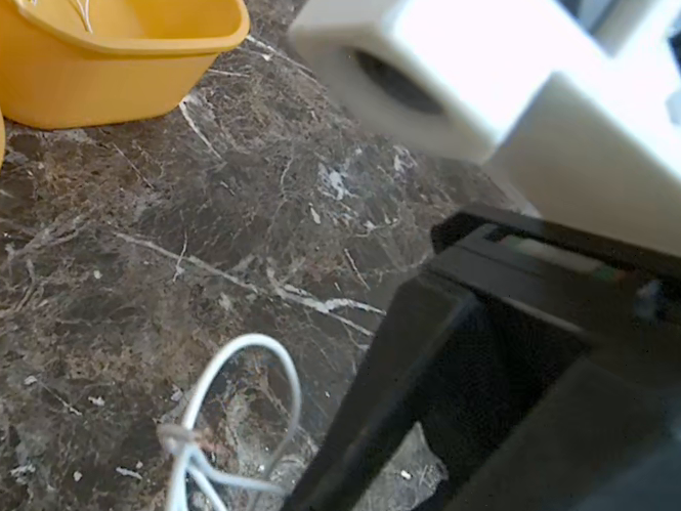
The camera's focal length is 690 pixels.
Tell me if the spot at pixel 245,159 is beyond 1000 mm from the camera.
nope
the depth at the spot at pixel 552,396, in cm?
Roughly 13.0 cm from the viewpoint.
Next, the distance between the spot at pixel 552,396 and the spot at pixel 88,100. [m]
~0.243 m
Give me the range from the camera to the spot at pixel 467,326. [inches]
6.2 in from the camera.
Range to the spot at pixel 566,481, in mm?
121 mm.
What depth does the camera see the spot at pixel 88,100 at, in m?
About 0.299 m from the camera.
